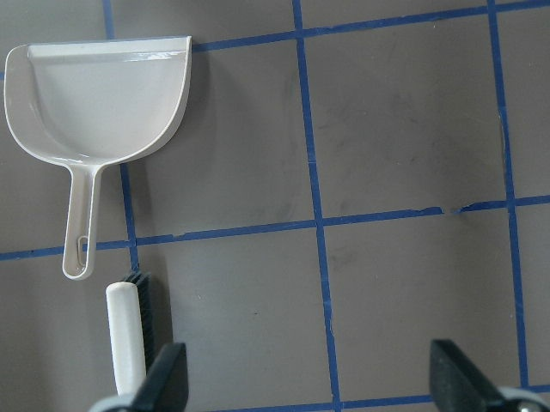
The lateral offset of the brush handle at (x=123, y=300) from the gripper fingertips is 19.4 centimetres to the left.
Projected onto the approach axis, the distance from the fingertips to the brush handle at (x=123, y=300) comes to 30.3 centimetres.
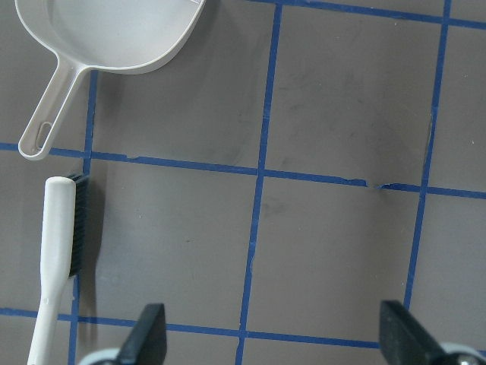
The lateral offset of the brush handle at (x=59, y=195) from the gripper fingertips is 24.5 centimetres to the left.
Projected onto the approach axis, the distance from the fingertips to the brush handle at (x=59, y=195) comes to 28.3 centimetres.
